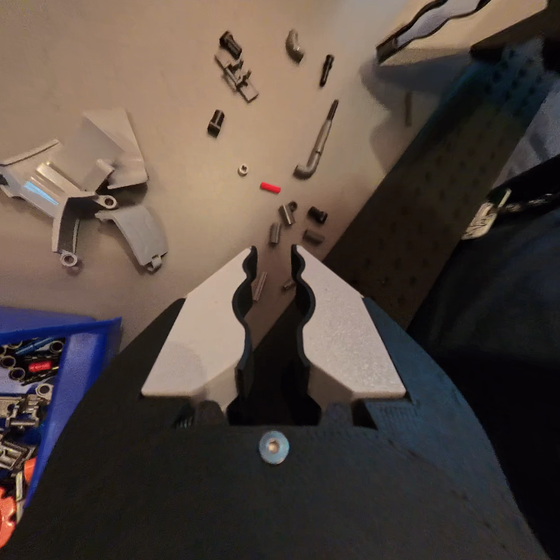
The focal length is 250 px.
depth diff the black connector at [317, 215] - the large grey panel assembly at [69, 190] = 6.2 cm
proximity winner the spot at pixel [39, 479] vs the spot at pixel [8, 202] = the spot at pixel [39, 479]
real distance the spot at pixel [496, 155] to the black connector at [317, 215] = 21.9 cm
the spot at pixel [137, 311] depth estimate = 16.5 cm
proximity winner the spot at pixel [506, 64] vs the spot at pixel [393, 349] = the spot at pixel [393, 349]
